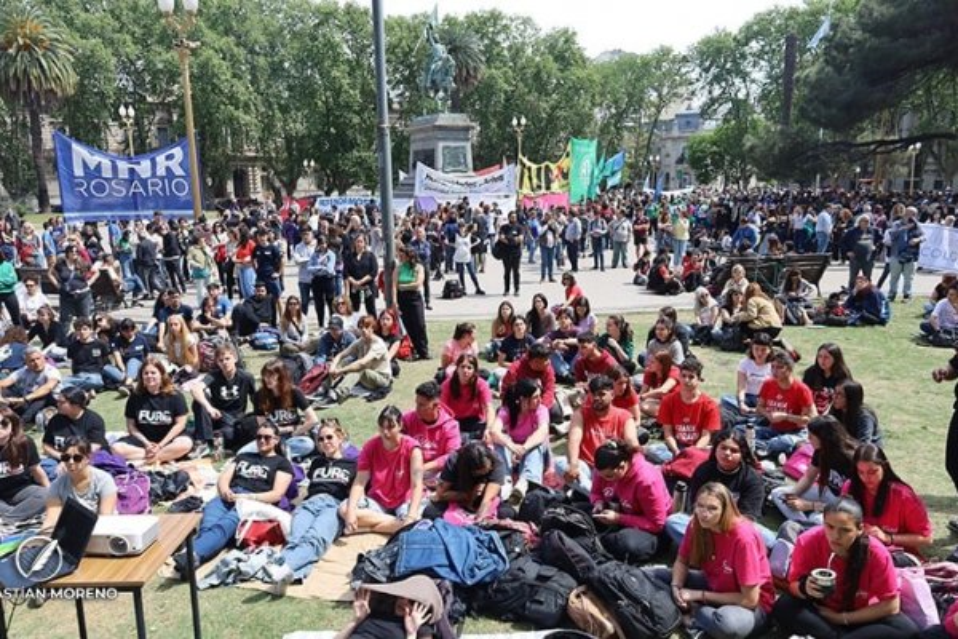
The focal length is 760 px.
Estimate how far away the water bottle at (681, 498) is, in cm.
562.1
